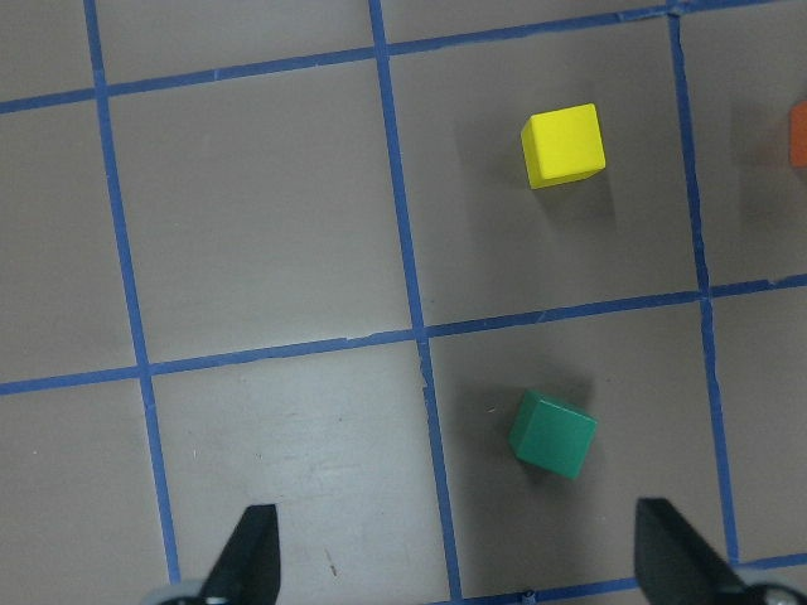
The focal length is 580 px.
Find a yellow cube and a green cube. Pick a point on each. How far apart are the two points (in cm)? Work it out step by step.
Yellow cube: at (563, 144), depth ≈ 43.8 cm
Green cube: at (554, 432), depth ≈ 44.5 cm
Offset across the image ≈ 21.8 cm
Depth offset = 44.5 − 43.8 = 0.7 cm
Straight-line distance = √(offset across the image² + depth offset²) = √(21.8² + 0.7²) = 21.8 cm
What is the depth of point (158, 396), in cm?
50.0
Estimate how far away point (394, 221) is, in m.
0.49
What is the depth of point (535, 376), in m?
0.49
